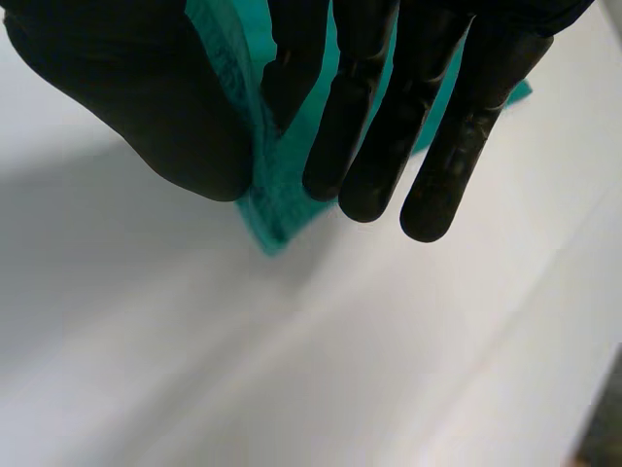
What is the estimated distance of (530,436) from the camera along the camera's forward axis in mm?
335

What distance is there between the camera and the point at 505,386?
12.80 inches

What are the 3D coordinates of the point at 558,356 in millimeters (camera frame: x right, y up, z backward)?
(239, -120, -361)

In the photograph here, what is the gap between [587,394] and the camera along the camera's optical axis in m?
0.379

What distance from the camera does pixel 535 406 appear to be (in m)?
0.341

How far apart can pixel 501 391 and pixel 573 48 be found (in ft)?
1.470

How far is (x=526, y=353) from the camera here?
341mm

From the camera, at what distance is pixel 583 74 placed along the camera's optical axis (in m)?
0.496

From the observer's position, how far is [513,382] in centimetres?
33.0

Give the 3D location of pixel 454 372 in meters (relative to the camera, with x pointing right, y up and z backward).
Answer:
(0.116, -0.112, -0.301)

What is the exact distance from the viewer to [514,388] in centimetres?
33.0

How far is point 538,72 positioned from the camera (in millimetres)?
442

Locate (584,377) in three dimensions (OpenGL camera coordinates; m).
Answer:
(0.277, -0.147, -0.379)
